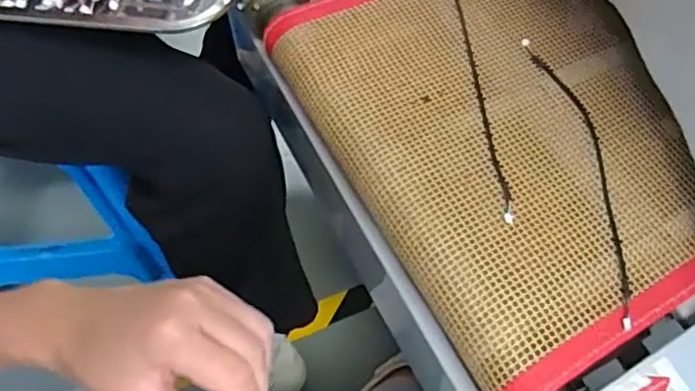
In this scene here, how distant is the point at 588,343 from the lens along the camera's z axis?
0.409 metres

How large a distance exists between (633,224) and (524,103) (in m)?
0.141

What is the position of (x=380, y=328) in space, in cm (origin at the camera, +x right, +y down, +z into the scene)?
(5.8, 21.5, 104.4)

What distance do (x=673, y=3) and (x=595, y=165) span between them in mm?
142

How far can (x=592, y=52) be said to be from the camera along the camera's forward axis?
21.64 inches

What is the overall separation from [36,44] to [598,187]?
0.496 meters

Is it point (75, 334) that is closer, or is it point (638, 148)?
point (75, 334)

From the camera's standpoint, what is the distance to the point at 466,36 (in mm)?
565

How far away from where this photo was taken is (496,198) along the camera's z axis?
18.60 inches

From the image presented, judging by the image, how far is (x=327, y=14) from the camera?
1.913ft

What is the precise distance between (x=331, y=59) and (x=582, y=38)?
0.236 meters

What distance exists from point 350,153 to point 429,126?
0.070m

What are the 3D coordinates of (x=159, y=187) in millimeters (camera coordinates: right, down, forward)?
(-178, -10, 646)

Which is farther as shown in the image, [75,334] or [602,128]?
[602,128]

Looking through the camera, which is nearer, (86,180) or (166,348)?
(166,348)

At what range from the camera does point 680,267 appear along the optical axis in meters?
0.438

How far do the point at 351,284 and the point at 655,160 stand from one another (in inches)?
24.63

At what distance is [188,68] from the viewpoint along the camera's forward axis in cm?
61.9

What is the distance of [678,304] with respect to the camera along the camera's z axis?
43.0cm

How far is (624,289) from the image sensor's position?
16.98 inches

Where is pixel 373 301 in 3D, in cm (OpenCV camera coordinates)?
(4.6, 17.1, 104.0)

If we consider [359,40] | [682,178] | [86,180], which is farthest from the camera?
[86,180]

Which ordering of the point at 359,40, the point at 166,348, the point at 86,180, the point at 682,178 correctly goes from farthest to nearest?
the point at 86,180
the point at 359,40
the point at 682,178
the point at 166,348
